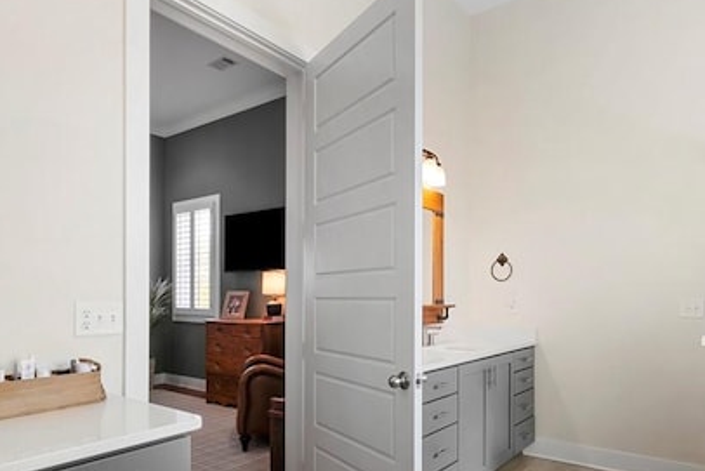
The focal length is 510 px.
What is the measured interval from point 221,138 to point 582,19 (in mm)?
3869

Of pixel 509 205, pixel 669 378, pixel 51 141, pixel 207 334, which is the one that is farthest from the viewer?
pixel 207 334

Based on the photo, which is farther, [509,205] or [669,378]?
[509,205]

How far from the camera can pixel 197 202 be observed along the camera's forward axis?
6205 millimetres

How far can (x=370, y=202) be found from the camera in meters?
2.01

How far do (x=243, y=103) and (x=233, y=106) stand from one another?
164mm

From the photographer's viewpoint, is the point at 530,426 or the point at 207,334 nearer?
the point at 530,426

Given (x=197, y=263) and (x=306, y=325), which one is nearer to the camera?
(x=306, y=325)

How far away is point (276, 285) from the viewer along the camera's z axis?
204 inches

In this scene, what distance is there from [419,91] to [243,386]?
8.70ft

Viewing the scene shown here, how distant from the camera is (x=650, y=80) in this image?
3.45 metres

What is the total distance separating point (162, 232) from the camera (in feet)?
21.5

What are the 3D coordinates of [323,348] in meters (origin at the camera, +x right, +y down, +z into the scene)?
(-0.13, 0.52, 2.28)

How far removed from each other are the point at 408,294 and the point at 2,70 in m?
1.41

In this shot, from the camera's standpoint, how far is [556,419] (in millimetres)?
3527

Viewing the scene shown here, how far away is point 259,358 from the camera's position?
380cm

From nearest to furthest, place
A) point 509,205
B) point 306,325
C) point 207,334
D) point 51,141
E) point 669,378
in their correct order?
point 51,141 → point 306,325 → point 669,378 → point 509,205 → point 207,334

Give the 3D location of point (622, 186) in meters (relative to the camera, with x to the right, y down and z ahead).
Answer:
(1.78, -0.31, 3.45)

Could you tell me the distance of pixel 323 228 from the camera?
7.63 feet

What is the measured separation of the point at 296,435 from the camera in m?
2.47

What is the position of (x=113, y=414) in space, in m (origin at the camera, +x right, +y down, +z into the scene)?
(-0.64, 0.48, 1.30)

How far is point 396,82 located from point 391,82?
0.04 metres

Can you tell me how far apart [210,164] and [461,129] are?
327 cm
